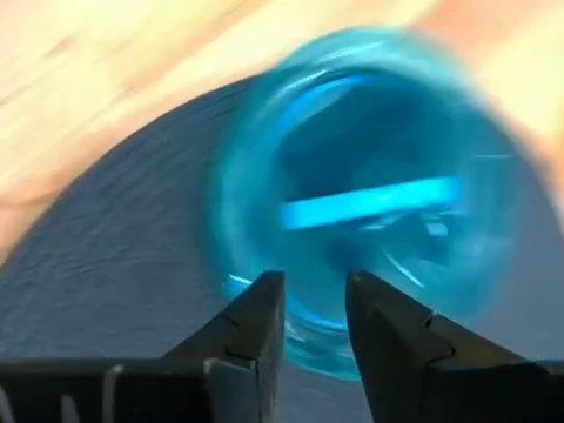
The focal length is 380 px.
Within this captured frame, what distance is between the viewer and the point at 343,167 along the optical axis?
185 millimetres

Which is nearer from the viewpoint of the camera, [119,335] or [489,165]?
[119,335]

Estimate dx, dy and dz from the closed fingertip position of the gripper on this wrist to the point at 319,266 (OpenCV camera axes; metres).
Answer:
(0.007, 0.007, 0.074)

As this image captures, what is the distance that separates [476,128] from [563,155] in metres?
0.097

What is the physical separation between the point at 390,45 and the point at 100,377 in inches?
8.07

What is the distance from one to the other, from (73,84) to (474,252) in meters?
0.224

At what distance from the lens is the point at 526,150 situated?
251 millimetres

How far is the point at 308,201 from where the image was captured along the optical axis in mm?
178

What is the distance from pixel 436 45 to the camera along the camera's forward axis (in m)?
0.211

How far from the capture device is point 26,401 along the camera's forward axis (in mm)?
36

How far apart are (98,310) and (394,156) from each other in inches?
6.02

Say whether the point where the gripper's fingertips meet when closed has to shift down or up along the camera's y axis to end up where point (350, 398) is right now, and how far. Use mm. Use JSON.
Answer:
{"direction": "down", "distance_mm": 80}

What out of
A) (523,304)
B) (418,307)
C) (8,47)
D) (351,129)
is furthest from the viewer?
(523,304)

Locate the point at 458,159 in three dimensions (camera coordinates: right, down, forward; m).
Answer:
(0.100, -0.030, 0.215)

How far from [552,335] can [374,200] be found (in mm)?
201

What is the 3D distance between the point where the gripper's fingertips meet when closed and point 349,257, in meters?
0.084

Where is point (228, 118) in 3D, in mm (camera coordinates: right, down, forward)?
(-23, -39, 162)

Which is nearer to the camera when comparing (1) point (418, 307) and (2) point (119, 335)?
(1) point (418, 307)

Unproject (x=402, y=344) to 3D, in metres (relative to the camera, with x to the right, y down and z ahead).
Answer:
(0.022, 0.025, 0.070)

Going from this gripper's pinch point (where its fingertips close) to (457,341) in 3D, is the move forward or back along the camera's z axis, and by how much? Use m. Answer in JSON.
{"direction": "back", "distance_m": 0.045}

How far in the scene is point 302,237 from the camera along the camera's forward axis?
17.9 centimetres

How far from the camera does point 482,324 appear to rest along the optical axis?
0.242 meters

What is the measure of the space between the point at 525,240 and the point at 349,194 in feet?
0.493

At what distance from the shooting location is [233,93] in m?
0.163

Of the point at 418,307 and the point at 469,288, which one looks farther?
the point at 469,288

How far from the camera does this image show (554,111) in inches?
10.26

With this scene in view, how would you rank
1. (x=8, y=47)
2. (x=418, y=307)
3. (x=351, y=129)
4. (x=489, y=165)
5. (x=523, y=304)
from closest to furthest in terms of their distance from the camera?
(x=418, y=307)
(x=8, y=47)
(x=351, y=129)
(x=489, y=165)
(x=523, y=304)
